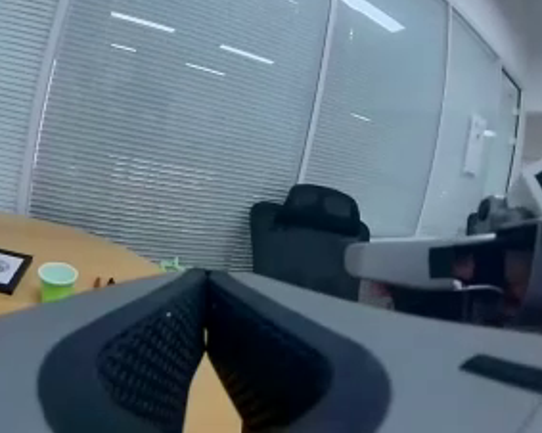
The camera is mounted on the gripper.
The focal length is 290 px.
The estimated depth of pixel column 253, row 25 from the camera is 98.5 cm.
The estimated depth of pixel column 123, row 163 from the camera is 92.4 cm.
The estimated depth of pixel column 161, row 173 from the camera is 100.8 cm.
The estimated depth of pixel column 23, row 271 from the camera is 50.2 cm.
The estimated depth of pixel column 240, row 12 from the camera is 93.8 cm.
